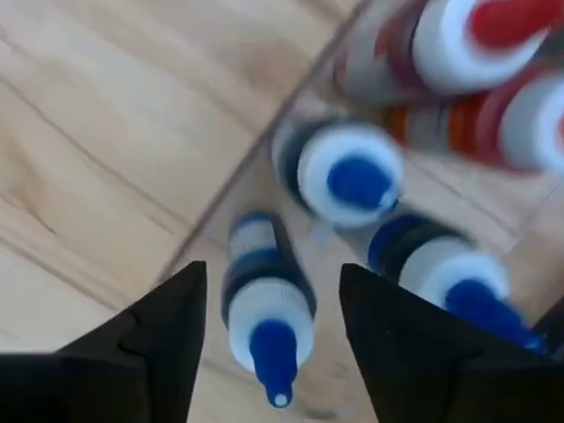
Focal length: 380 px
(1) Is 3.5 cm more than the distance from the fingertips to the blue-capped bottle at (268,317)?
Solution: Yes
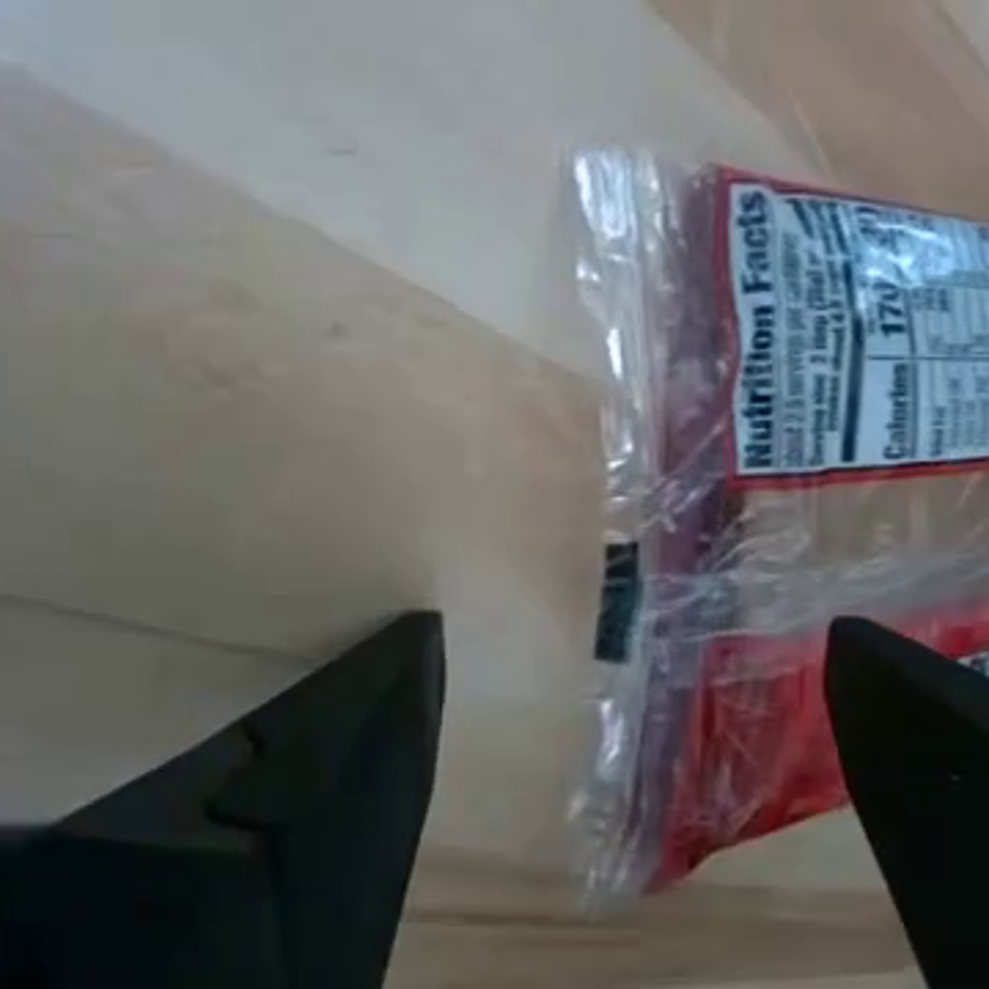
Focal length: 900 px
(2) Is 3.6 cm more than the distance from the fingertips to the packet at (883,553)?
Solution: No
